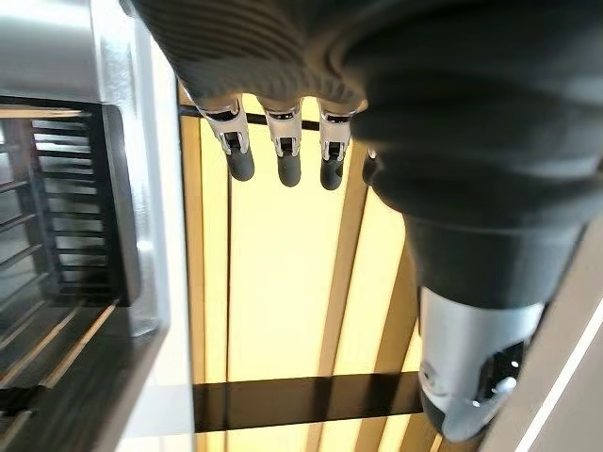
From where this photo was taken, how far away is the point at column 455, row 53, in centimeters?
4.6 cm
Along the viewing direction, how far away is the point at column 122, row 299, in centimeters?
36.0 cm
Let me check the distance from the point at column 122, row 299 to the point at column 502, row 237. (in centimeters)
40.7 cm
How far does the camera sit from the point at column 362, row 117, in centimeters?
6.2 cm
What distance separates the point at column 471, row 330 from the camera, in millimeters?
65 mm
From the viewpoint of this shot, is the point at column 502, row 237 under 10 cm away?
Yes
